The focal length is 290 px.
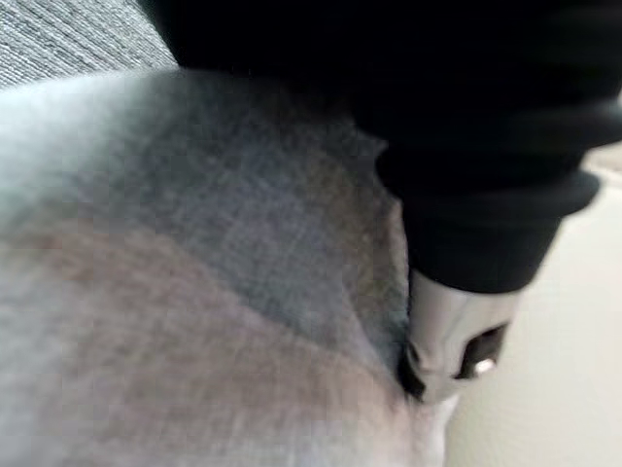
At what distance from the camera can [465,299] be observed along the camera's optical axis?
6.5cm

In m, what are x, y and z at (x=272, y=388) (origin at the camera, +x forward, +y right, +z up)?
(0.064, -0.010, -0.033)

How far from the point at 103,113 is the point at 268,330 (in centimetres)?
5.8

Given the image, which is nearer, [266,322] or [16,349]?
[16,349]

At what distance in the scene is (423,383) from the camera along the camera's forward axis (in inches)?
3.29

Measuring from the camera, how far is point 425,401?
0.292 feet

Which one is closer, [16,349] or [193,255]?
[16,349]

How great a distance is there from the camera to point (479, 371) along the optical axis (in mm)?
78

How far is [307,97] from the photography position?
0.083m

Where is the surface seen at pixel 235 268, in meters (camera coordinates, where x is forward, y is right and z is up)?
(0.069, -0.020, -0.006)

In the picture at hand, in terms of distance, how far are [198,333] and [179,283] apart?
11 millimetres

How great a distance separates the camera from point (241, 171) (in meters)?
0.074

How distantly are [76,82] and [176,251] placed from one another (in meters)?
0.040

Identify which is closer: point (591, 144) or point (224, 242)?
point (591, 144)

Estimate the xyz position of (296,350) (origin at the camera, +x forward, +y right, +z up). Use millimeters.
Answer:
(71, -5, -27)

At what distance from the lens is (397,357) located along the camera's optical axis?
0.088 metres

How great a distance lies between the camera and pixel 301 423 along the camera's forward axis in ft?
0.214

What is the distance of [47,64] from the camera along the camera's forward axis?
245 millimetres

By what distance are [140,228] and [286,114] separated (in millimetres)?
47

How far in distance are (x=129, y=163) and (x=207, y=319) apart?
3.7 centimetres
